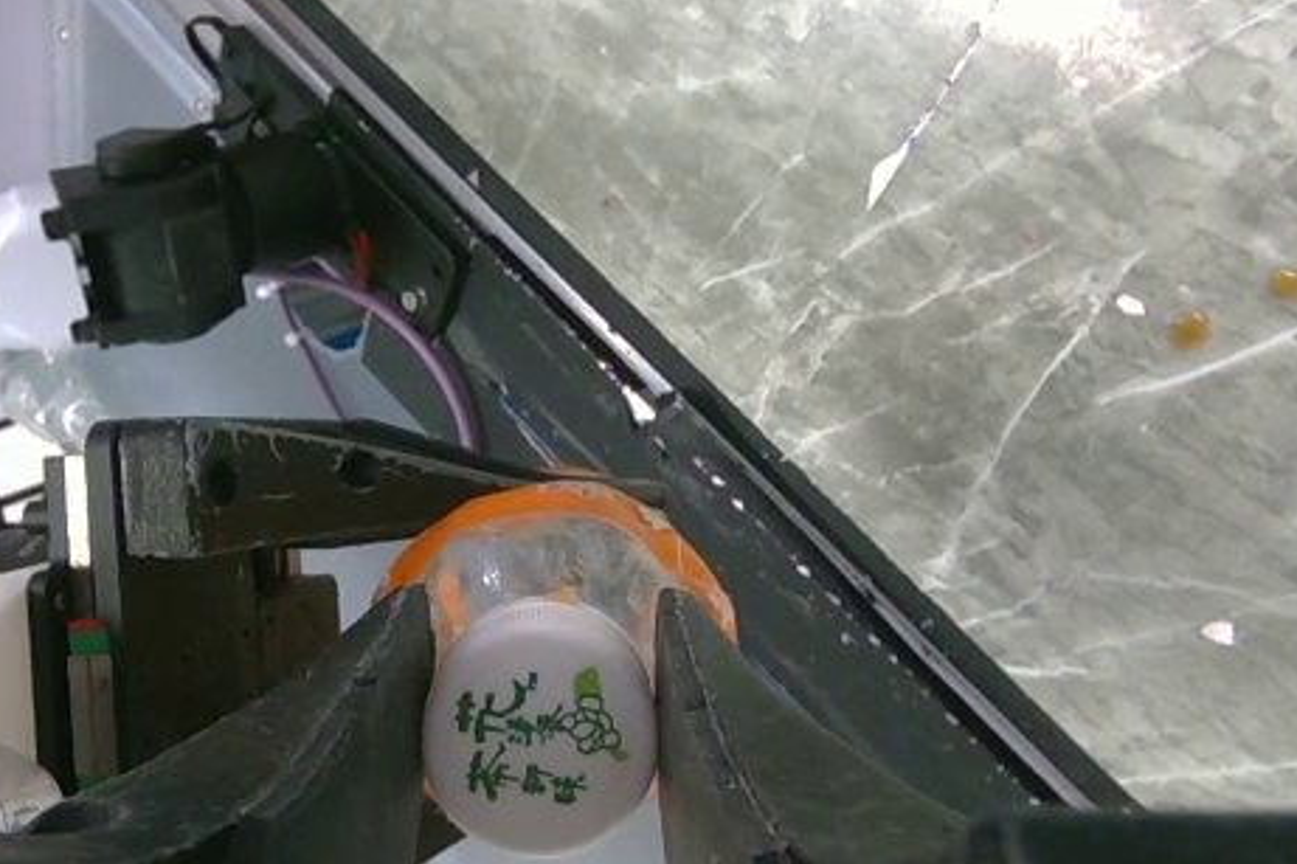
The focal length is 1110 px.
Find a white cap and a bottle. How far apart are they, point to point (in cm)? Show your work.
White cap: pixel (538, 724), depth ≈ 13.3 cm
Bottle: pixel (544, 575), depth ≈ 15.7 cm
Offset across the image ≈ 1.6 cm
Depth offset = 15.7 − 13.3 = 2.4 cm
Straight-line distance = √(offset across the image² + depth offset²) = √(1.6² + 2.4²) = 2.9 cm
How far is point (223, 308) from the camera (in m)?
0.50
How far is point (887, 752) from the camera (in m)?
0.46
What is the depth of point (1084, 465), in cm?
35.2
